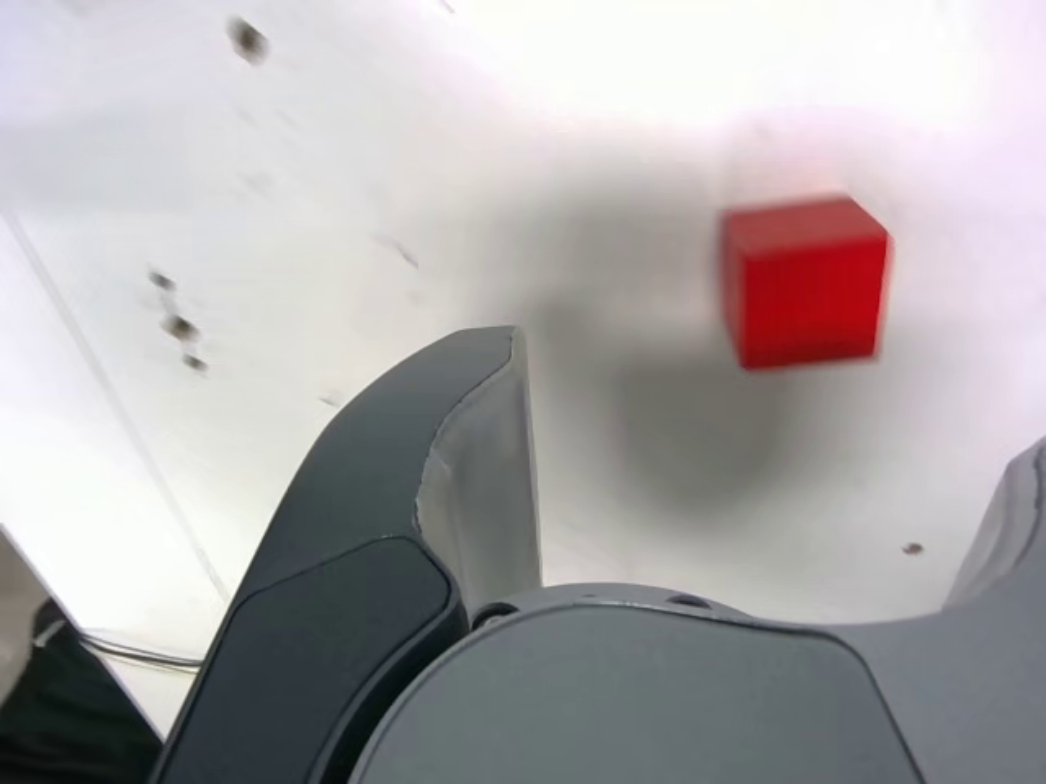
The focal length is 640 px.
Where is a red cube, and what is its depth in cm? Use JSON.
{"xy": [804, 265], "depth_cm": 18.1}
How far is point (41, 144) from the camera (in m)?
0.225
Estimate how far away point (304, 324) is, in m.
0.254
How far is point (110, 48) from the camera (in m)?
0.205
